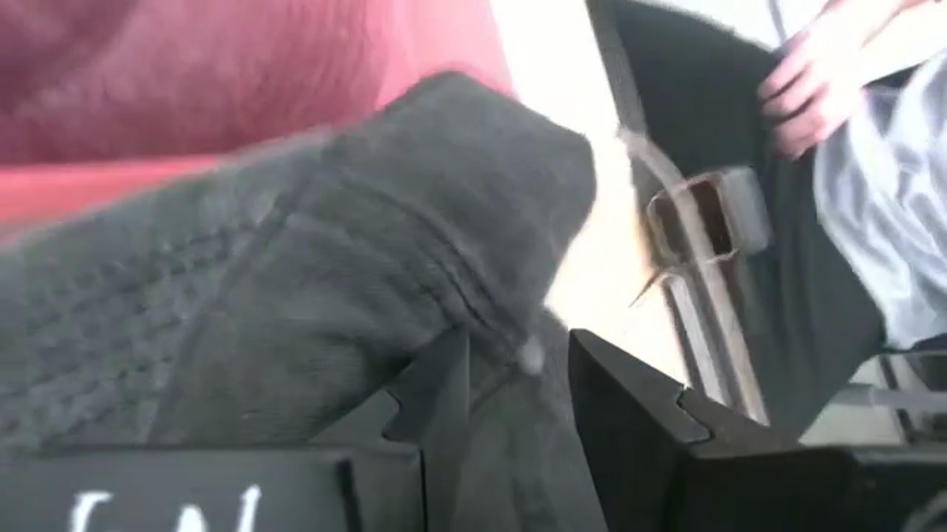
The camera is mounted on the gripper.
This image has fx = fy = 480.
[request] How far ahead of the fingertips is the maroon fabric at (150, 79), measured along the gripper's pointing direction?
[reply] ~3.2 cm
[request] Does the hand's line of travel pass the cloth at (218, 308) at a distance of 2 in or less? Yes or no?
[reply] no
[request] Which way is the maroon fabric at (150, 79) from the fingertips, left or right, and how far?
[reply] left 9.3 cm
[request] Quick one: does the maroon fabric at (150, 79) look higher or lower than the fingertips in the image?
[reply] higher
